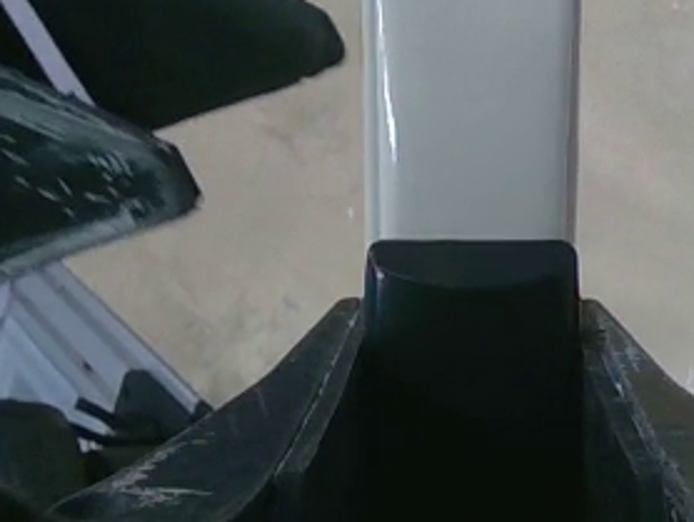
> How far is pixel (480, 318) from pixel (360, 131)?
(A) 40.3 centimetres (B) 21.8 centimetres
(A)
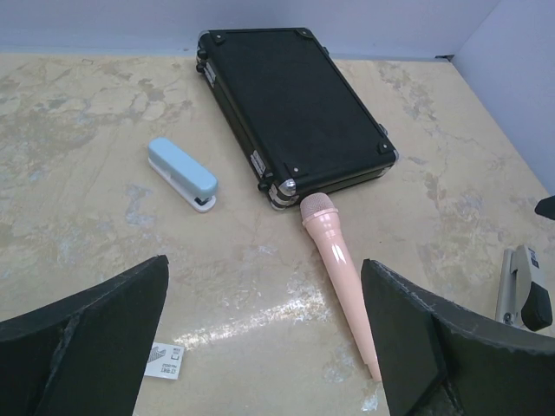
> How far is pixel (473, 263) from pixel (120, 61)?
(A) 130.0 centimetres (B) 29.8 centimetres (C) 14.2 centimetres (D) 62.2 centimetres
(D)
